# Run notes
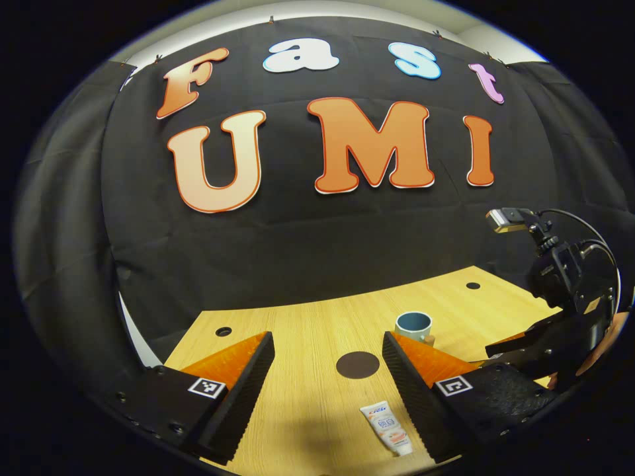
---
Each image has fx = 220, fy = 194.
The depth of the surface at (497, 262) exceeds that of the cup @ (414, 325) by 27.4 cm.
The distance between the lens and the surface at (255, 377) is 8.9 cm.
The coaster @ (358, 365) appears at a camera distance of 38.5 cm.
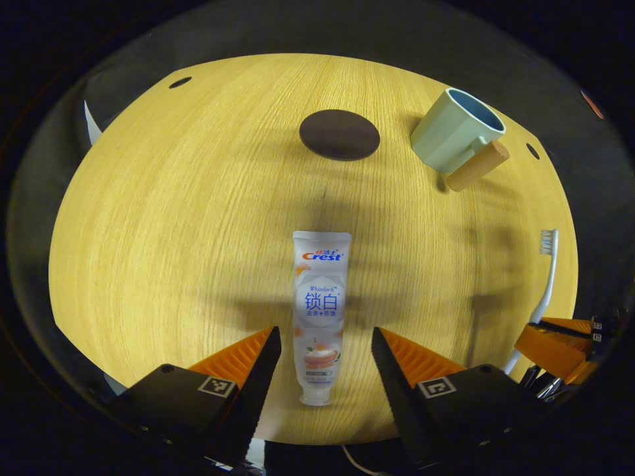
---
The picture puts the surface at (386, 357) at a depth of 9.2 cm.
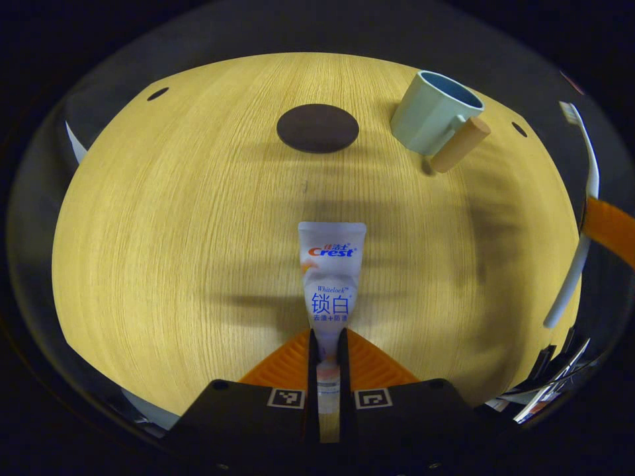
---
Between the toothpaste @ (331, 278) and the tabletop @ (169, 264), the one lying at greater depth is the tabletop.
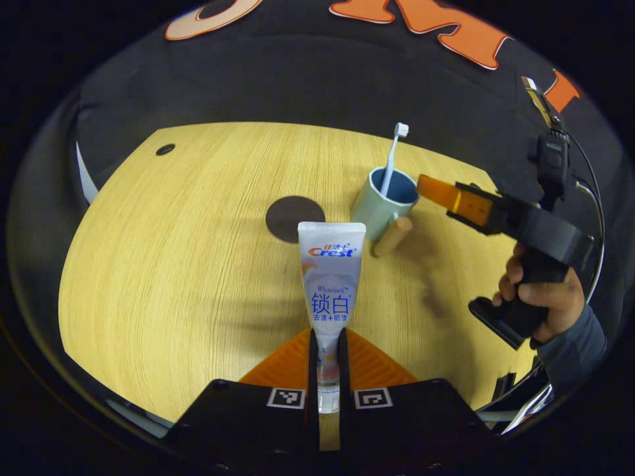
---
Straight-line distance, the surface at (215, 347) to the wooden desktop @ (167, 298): 11.8 cm.
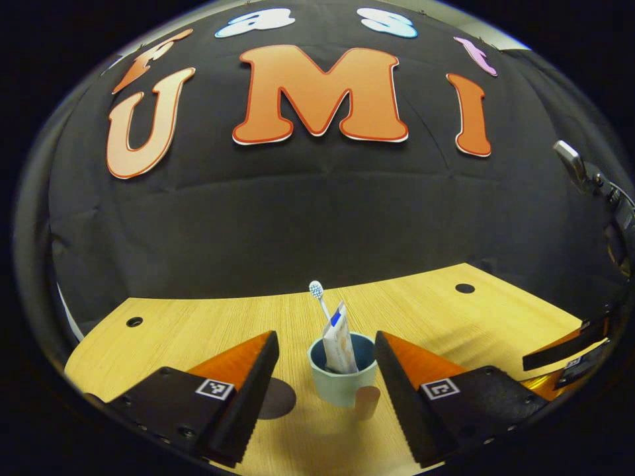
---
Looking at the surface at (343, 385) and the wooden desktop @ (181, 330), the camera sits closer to the surface at (343, 385).
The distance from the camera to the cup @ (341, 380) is 17.0 cm.
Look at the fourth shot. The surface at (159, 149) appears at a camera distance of 45.4 cm.
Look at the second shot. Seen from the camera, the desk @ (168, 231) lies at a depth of 15.4 cm.
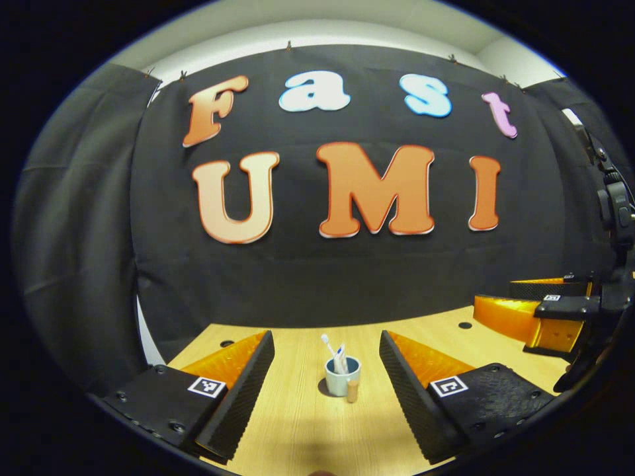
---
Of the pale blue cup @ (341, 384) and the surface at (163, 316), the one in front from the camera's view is the pale blue cup @ (341, 384).
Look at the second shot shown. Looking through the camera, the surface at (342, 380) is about 13.6 cm away.
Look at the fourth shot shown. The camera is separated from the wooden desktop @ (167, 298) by 26.3 cm.
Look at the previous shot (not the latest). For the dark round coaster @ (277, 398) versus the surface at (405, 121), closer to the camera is the dark round coaster @ (277, 398).
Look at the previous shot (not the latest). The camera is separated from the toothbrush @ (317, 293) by 23.4 cm.
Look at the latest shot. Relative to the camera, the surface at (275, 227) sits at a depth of 69.2 cm.
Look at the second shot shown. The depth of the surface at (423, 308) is 15.1 cm.
